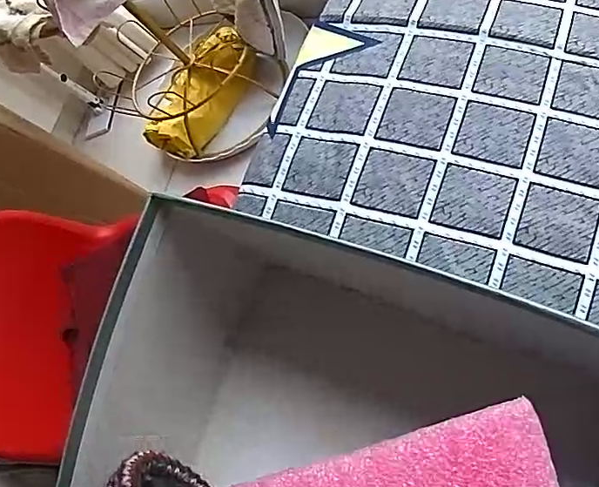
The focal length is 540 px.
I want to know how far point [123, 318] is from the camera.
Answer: The depth is 20.8 centimetres.
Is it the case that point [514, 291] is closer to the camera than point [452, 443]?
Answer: no
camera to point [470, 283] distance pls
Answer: About 14.5 centimetres from the camera.
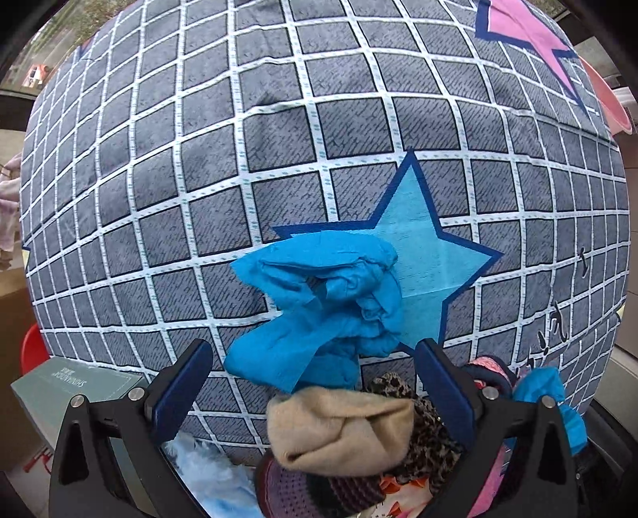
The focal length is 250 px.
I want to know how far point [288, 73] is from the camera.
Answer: The depth is 11.5 centimetres.
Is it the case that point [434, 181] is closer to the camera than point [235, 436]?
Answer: yes
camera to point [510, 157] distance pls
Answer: About 11.4 centimetres from the camera.
